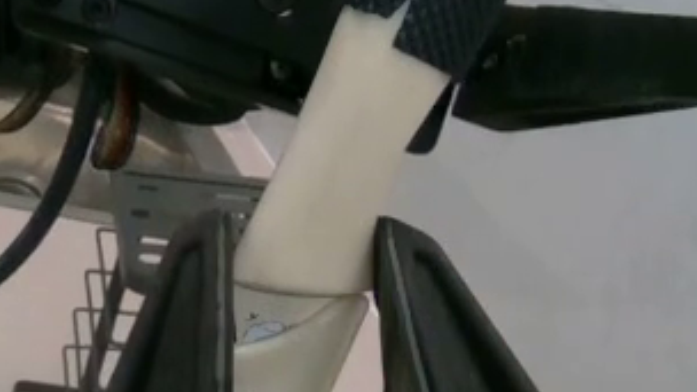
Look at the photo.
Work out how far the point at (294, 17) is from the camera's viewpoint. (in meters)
About 0.187 meters.

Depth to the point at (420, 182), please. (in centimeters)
About 87.2 centimeters.

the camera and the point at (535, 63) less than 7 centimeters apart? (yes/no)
No.

